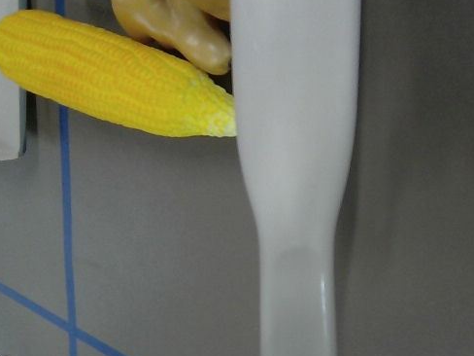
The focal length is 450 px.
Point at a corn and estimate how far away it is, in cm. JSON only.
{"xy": [120, 81], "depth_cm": 22.7}
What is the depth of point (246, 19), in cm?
12.8
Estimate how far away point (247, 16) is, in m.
0.127
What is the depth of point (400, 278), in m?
0.211
